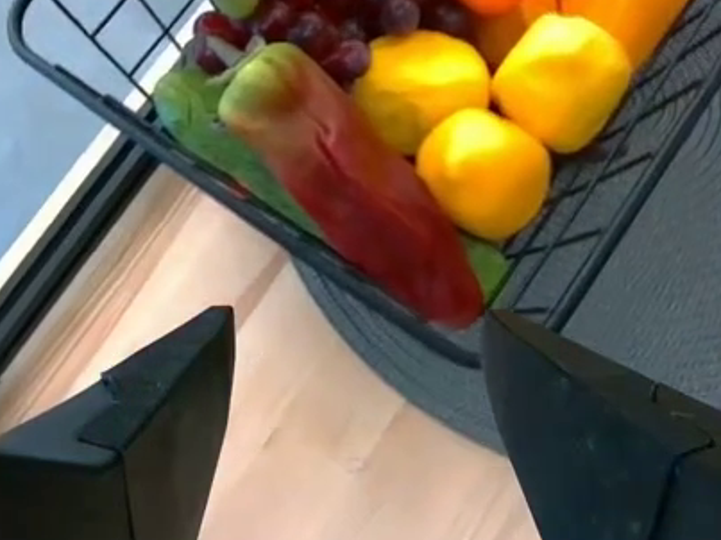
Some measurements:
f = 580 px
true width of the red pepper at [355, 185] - 3.8 centimetres
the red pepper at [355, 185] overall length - 12.5 centimetres
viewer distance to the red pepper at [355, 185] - 19.6 centimetres
